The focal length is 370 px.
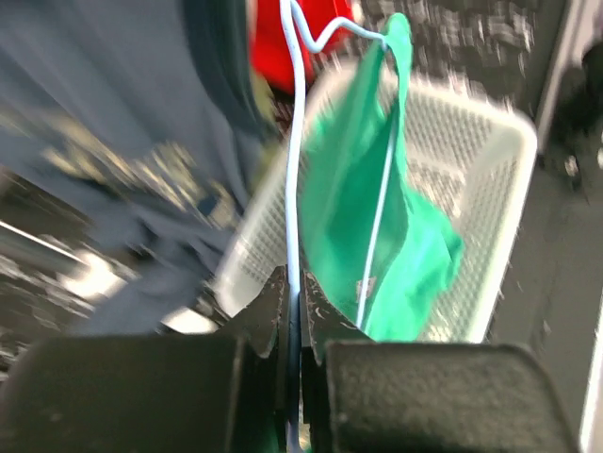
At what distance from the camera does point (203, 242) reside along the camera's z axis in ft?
1.386

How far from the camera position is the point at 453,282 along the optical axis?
0.432 metres

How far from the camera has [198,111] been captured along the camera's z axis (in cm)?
28.2

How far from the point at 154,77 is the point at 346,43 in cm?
45.4

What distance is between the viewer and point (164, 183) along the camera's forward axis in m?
0.359

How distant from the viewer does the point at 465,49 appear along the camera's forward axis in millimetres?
600

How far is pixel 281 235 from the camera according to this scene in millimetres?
464

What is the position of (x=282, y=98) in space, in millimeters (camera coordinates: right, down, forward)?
(-33, -211, 589)

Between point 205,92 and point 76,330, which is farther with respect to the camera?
point 76,330

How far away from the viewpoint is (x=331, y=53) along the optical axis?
61.4cm

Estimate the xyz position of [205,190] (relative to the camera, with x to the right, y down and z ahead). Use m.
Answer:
(-0.102, -0.042, 0.387)

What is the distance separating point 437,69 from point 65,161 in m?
0.546

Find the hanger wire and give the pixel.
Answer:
(293, 141)

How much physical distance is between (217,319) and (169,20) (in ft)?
1.189

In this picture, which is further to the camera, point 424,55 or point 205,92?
point 424,55

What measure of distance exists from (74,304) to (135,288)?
0.119 metres

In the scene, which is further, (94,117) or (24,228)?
(24,228)

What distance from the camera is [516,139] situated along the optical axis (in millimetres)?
431
